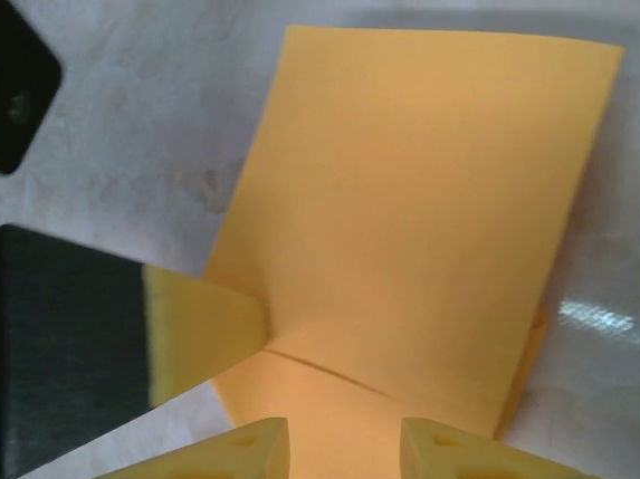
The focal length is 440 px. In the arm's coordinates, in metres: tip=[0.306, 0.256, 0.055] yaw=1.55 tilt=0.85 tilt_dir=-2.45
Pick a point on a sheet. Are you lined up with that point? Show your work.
Sheet: at (421, 201)
Where the gripper would land if lowered straight down: (422, 415)
Offset right in the picture ≈ 0.005 m
Offset up in the picture ≈ 0.060 m
Picture right, in the arm's axes = (cos(yaw), sin(yaw)) = (cos(1.55), sin(1.55)) = (0.021, 1.000)
Picture up, in the arm's axes = (-sin(yaw), cos(yaw)) = (-1.000, 0.021)
Move = offset right * picture right + offset up * picture up = 0.005 * (0.021, 1.000) + 0.060 * (-1.000, 0.021) = (-0.060, 0.006) m
Target = tip + move = (0.306, 0.256) + (-0.060, 0.006) = (0.246, 0.262) m
Length of the move = sqrt((-0.060)^2 + 0.006^2) = 0.060 m
Lined up (within 0.02 m)? 0.060 >= 0.02, so no
